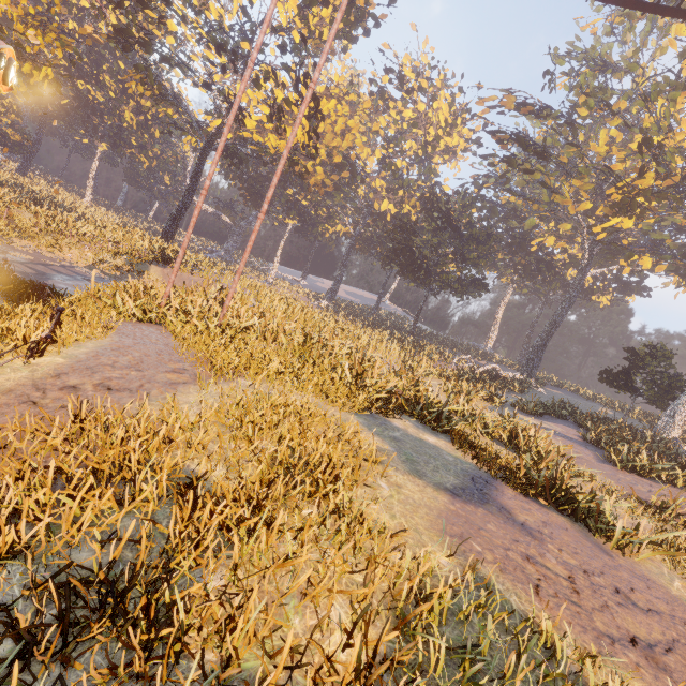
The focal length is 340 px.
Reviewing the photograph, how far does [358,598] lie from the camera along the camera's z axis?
10.2 feet

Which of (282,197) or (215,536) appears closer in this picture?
(215,536)

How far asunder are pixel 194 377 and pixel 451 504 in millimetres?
5546

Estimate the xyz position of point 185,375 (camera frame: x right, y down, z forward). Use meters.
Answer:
(-3.29, 0.69, 7.20)

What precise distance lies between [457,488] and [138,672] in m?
5.73

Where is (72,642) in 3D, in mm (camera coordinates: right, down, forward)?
(-1589, 1759, 2014)

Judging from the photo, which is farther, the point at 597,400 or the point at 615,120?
the point at 597,400

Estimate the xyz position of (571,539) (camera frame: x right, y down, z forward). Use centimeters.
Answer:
(441, 379, 661)

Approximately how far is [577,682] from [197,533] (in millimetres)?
3855

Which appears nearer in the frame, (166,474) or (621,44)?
(166,474)

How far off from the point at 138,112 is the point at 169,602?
61919 millimetres

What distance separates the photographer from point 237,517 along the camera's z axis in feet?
12.0

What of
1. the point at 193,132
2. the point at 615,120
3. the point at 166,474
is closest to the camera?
the point at 166,474

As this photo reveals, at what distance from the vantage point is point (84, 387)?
5770mm

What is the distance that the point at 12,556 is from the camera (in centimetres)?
271

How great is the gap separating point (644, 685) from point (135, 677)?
16.4 ft

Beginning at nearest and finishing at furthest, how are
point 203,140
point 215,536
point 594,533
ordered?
point 215,536 < point 594,533 < point 203,140

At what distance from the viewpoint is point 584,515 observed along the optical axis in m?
7.80

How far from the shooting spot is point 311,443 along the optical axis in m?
5.93

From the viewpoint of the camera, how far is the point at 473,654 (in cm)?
311

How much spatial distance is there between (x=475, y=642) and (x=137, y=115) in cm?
6120

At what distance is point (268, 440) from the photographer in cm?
549

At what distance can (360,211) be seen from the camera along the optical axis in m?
58.1
